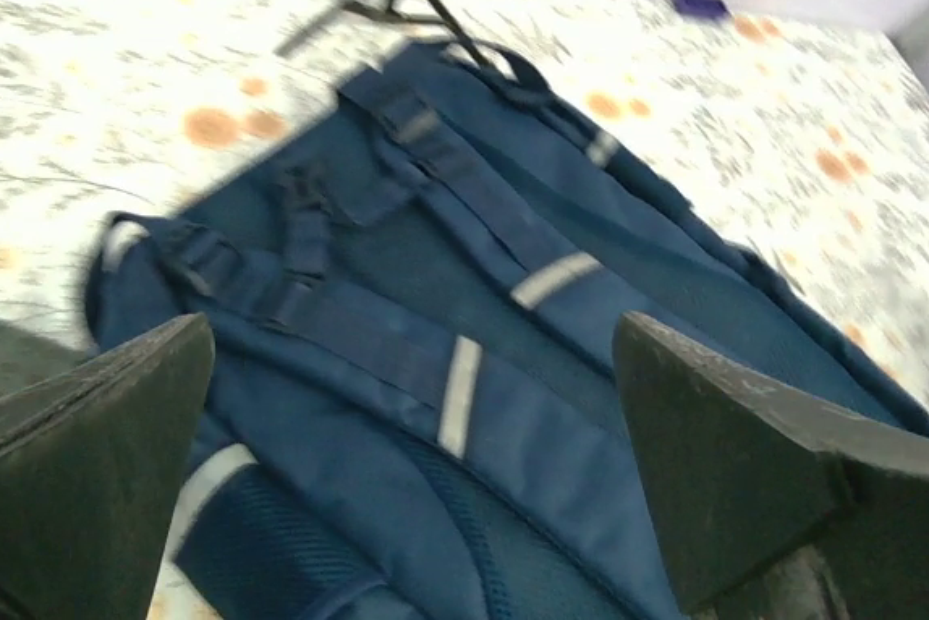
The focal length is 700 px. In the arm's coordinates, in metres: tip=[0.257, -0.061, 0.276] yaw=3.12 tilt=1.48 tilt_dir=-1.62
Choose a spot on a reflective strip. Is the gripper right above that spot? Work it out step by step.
Reflective strip: pixel (575, 264)
Going straight down, the gripper lands at: (286, 515)
Offset right in the image ≈ 0.145 m
Offset up in the image ≈ 0.140 m
Image right, in the arm's axes = (cos(yaw), sin(yaw)) = (cos(3.12), sin(3.12)) = (-1.000, 0.022)
Image up, in the arm's axes = (-sin(yaw), cos(yaw)) = (-0.022, -1.000)
Move = offset right × image right + offset up × image up = 0.145 × (-1.000, 0.022) + 0.140 × (-0.022, -1.000) = (-0.148, -0.137) m
Goal = tip + move = (0.257, -0.061) + (-0.148, -0.137) = (0.109, -0.198) m
Length of the move = √((-0.148)² + (-0.137)²) = 0.202 m
Lined up (within 0.02 m)? 0.202 ≥ 0.02, so no
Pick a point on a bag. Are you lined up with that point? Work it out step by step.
Bag: pixel (413, 267)
Going straight down, the gripper lands at: (286, 515)
Offset right in the image ≈ 0.056 m
Offset up in the image ≈ 0.134 m
Image right, in the arm's axes = (cos(yaw), sin(yaw)) = (cos(3.12), sin(3.12)) = (-1.000, 0.022)
Image up, in the arm's axes = (-sin(yaw), cos(yaw)) = (-0.022, -1.000)
Move = offset right × image right + offset up × image up = 0.056 × (-1.000, 0.022) + 0.134 × (-0.022, -1.000) = (-0.059, -0.133) m
Goal = tip + move = (0.257, -0.061) + (-0.059, -0.133) = (0.198, -0.194) m
Length of the move = √((-0.059)² + (-0.133)²) = 0.145 m
Lined up (within 0.02 m)? 0.145 ≥ 0.02, so no
